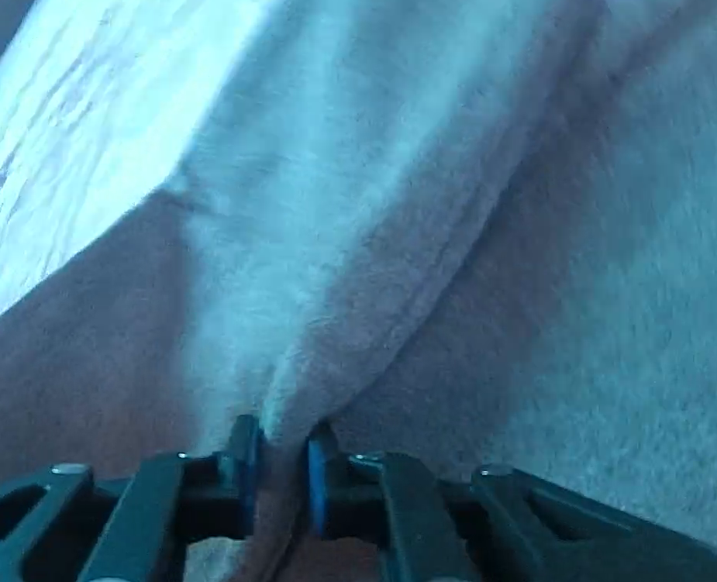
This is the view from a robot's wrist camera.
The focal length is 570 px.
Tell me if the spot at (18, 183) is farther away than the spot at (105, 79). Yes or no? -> yes
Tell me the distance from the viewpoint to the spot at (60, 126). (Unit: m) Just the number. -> 0.423
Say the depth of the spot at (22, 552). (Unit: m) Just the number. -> 0.057
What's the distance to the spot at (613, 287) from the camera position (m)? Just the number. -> 0.112
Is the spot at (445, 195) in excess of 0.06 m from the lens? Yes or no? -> yes
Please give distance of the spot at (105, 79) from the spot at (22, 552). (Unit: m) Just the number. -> 0.413
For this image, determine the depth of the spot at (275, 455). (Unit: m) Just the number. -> 0.132
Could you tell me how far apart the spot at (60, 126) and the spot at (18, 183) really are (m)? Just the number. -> 0.082
